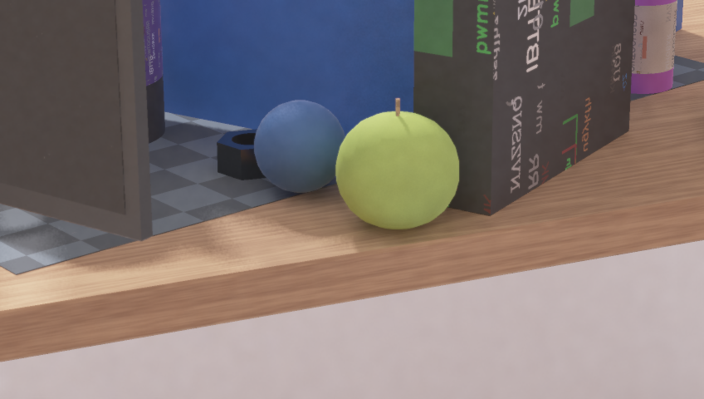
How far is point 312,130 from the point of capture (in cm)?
113.6

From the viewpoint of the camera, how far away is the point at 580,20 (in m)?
1.181

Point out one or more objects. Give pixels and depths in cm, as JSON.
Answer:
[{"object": "ball", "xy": [299, 145], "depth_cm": 113.3}]

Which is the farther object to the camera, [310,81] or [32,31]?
[310,81]

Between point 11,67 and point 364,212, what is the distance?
0.265 meters

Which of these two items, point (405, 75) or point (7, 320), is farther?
point (405, 75)

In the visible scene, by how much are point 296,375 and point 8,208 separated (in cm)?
92.6

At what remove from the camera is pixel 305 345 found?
203.1cm

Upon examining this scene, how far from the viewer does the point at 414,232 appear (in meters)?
1.104

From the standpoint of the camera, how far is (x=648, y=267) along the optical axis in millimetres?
2183

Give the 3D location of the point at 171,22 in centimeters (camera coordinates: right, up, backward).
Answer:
(-12.4, 12.2, -129.9)

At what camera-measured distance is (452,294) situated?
6.846ft

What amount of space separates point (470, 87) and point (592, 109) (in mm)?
143

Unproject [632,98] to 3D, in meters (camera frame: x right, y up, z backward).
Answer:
(0.200, 0.072, -1.351)

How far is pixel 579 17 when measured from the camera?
1178mm

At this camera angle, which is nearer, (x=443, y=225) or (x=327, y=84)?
(x=443, y=225)

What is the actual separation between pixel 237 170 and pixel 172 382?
828 mm

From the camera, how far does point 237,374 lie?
200.9 centimetres
